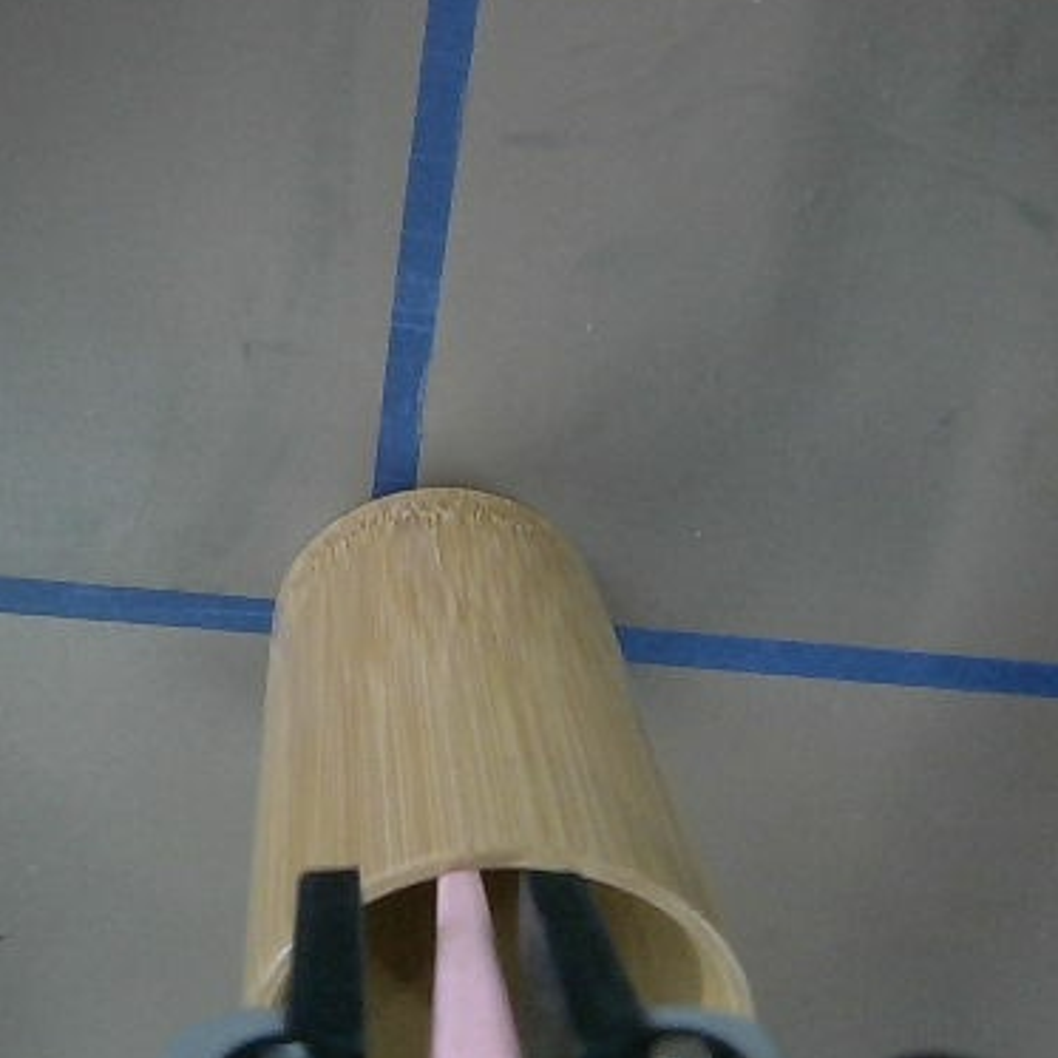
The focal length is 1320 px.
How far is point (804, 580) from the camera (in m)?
0.317
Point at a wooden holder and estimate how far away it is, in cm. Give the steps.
Pixel: (455, 727)
Endpoints: (254, 881), (642, 736)
Size in the image = sqrt((642 - 254)^2 + (881 - 736)^2) = 414 px
True size ≈ 7.4 cm
Distance = focal length * true size / size in the image = 1320 * 7.4 / 414 = 23.6 cm
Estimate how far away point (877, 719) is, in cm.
33.4
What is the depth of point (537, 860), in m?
0.192
